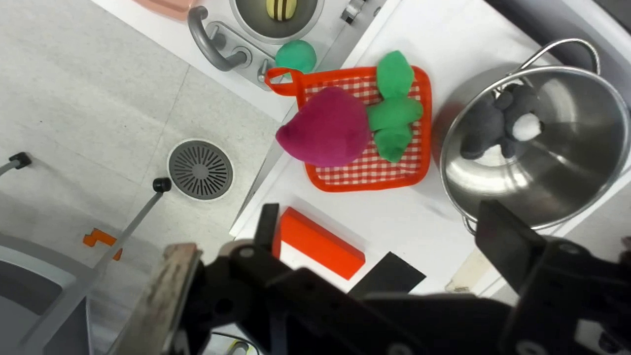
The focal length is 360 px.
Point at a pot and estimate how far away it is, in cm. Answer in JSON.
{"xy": [546, 183], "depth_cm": 29.2}
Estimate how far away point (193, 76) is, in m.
1.180
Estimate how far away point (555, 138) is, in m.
0.283
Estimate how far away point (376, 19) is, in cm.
27.3
